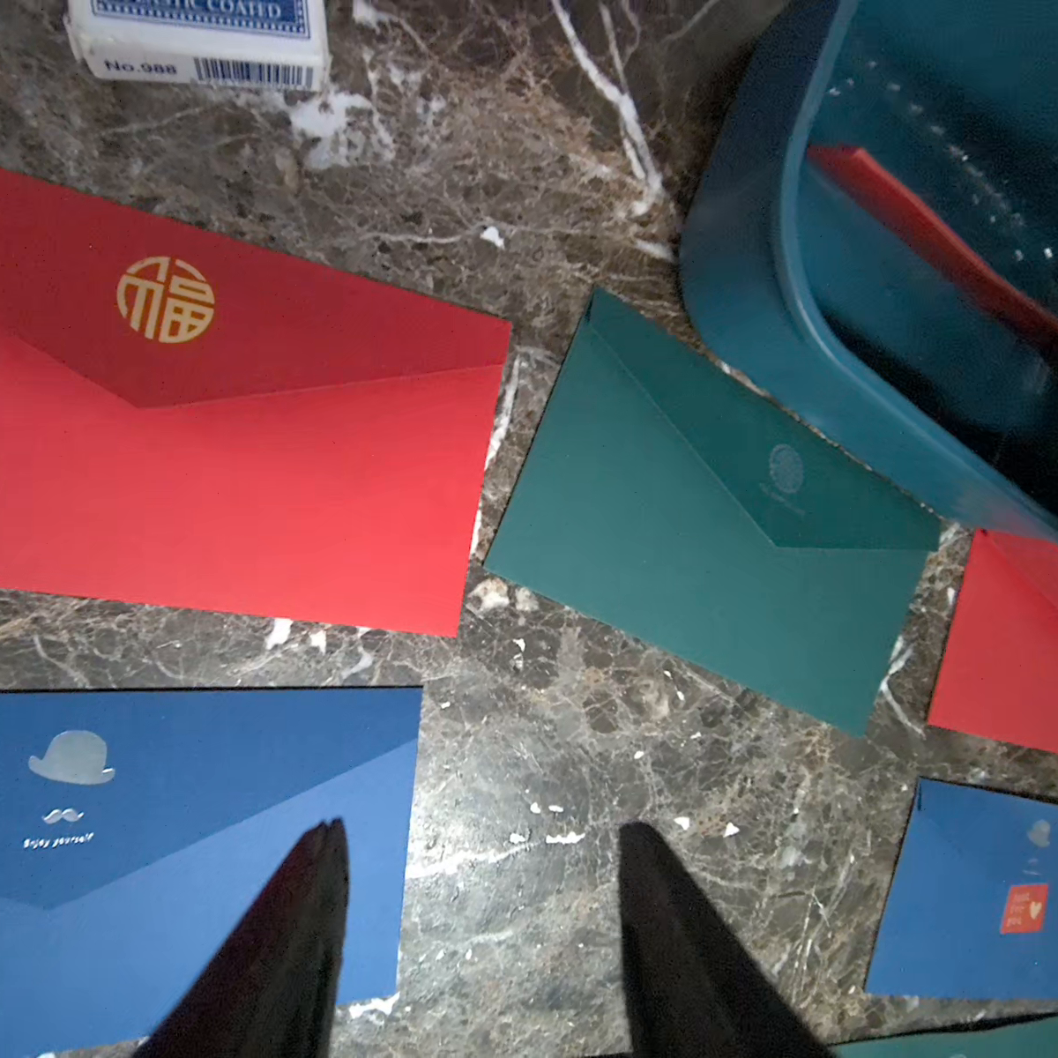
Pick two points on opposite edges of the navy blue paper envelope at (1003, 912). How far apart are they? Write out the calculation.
Physical size ≈ 11.2 cm
Edge pixels: (988, 999), (1025, 797)
Size in pixels = √((1025 − 988)² + (999 − 797)²) = 205 px
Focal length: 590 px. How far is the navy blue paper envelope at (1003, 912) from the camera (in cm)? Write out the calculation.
Distance = focal length × physical size / size in pixels = 590 × 11.2 / 205 = 32.2 cm
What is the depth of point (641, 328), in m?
0.234
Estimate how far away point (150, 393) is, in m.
0.175
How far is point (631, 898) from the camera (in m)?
0.088
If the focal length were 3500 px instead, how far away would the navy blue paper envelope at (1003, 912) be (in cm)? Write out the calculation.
Distance = focal length × physical size / size in pixels = 3500 × 11.2 / 205 = 191.2 cm
